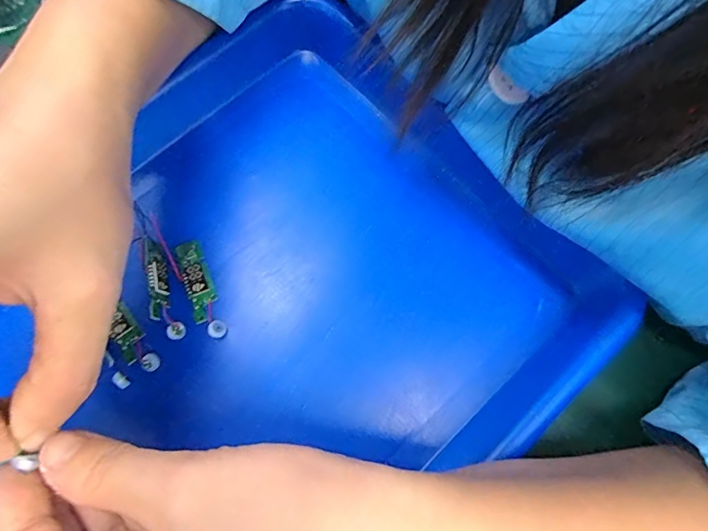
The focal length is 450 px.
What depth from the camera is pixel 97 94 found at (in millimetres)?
149

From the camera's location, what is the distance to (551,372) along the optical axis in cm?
19.8

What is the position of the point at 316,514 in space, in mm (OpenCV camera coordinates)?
(-10, 64, 117)

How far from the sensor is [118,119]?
155 mm

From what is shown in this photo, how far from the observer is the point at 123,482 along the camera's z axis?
12.7 centimetres

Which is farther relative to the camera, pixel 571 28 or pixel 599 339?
pixel 599 339

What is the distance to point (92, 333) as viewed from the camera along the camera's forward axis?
138 millimetres

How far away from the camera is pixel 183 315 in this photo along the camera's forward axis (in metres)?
0.217

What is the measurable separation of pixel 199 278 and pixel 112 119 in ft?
0.293

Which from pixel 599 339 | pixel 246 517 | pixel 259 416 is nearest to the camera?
pixel 246 517

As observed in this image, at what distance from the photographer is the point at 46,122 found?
0.448ft

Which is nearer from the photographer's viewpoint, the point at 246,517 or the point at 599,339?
the point at 246,517

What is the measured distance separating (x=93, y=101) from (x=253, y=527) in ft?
0.447

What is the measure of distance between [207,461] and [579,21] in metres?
0.165

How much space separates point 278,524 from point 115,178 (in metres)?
0.116

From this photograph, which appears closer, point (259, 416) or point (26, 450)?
point (26, 450)

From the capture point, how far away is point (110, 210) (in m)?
0.142

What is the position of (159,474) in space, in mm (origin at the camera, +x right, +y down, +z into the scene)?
(-54, 58, 125)

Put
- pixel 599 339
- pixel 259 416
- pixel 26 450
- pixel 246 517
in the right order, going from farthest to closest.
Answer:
pixel 259 416 → pixel 599 339 → pixel 26 450 → pixel 246 517

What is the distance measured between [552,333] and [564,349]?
0.45 inches

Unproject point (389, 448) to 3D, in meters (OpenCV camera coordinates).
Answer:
(0.016, 0.085, 0.212)

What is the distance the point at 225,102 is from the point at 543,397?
0.222 m

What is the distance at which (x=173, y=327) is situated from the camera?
0.695ft
